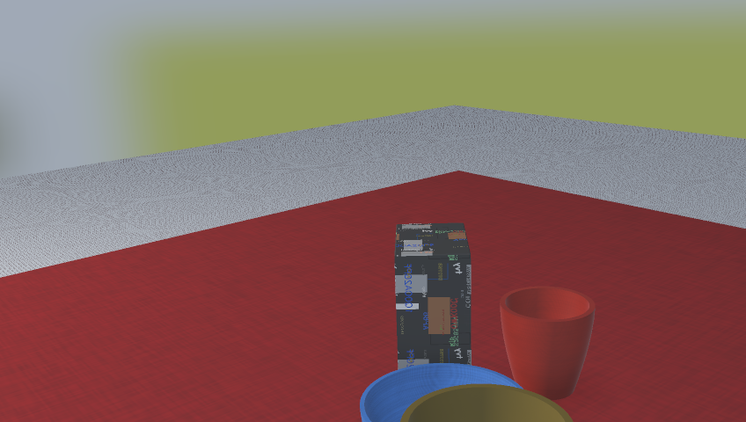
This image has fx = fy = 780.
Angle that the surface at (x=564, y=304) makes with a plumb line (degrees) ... 6
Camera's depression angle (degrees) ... 15
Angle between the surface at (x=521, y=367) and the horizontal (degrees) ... 77
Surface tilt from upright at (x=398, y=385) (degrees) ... 11
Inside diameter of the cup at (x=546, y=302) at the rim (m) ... 0.070
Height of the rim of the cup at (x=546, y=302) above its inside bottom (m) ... 0.074
